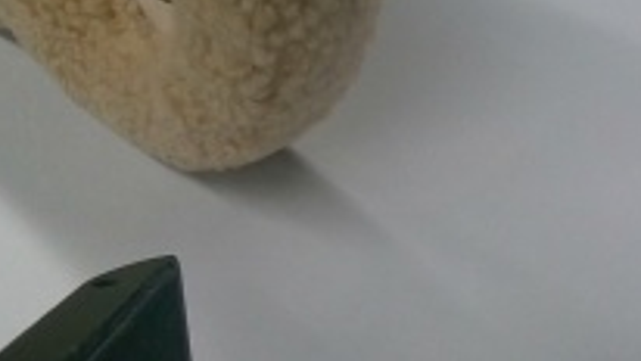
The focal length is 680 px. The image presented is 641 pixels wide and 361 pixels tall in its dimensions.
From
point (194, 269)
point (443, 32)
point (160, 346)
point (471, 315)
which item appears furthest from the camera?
point (443, 32)

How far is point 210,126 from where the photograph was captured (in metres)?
0.134

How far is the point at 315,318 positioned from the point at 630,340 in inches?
2.36

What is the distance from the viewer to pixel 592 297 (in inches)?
4.86

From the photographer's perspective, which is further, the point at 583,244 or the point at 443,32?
the point at 443,32

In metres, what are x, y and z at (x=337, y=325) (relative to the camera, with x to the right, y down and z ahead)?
(0.004, 0.028, 0.131)

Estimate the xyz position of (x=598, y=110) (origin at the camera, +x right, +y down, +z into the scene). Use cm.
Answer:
(6.6, -1.7, 15.4)

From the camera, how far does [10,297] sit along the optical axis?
0.151 m

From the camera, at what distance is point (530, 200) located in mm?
141

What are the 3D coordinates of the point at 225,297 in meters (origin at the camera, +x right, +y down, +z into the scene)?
(-0.019, 0.024, 0.140)

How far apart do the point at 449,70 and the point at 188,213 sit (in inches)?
2.89

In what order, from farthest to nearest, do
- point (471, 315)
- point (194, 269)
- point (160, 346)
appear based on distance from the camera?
point (194, 269) → point (471, 315) → point (160, 346)

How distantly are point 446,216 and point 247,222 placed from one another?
0.143 feet

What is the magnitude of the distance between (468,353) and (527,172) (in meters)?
0.046

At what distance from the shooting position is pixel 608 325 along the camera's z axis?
0.119 metres

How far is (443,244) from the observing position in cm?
13.8

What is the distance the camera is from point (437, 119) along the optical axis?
0.531 feet

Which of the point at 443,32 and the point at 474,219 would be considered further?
the point at 443,32

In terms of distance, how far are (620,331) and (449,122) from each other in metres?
0.065

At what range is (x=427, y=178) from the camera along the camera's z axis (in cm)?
15.1

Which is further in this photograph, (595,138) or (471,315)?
(595,138)

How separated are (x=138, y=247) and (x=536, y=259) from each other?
85 millimetres

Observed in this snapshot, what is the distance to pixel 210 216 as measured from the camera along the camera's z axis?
0.155m
